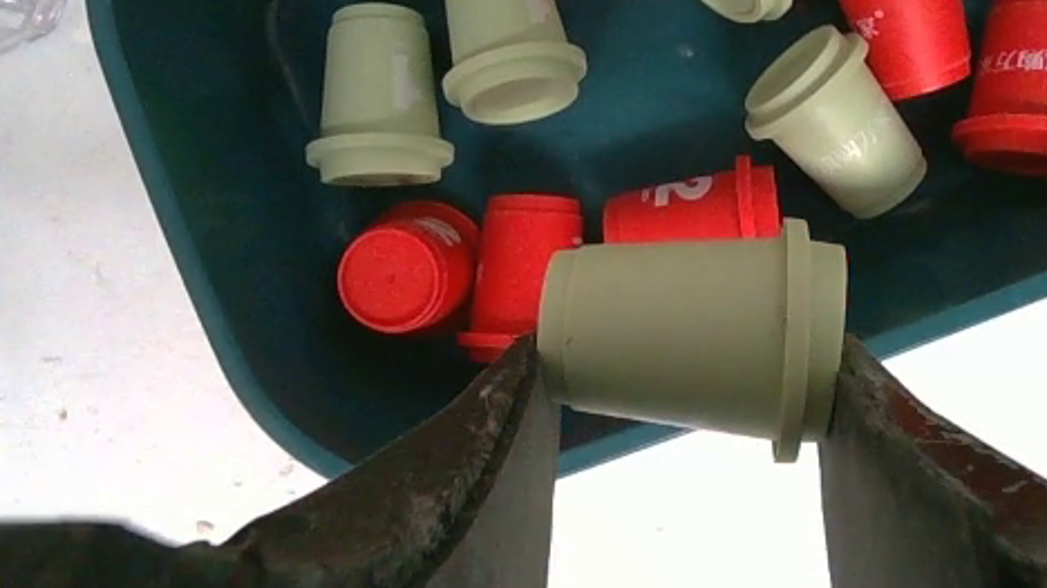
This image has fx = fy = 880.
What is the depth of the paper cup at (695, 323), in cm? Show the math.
Real size ~ 4.5 cm
Edges: (542, 298), (839, 348)
Size in pixels = sqrt((839 - 542)**2 + (348 - 298)**2) = 301 px
Distance from the camera = focal length * real size / size in pixels = 880 * 4.5 / 301 = 13.2 cm
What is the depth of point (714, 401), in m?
0.126
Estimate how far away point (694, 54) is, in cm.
24.0
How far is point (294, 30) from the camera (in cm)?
23.7
